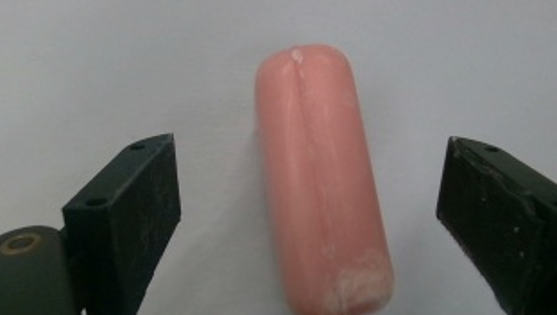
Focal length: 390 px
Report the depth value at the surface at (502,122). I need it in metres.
0.17

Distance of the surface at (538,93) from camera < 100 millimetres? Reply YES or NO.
NO

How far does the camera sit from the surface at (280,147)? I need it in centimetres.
11

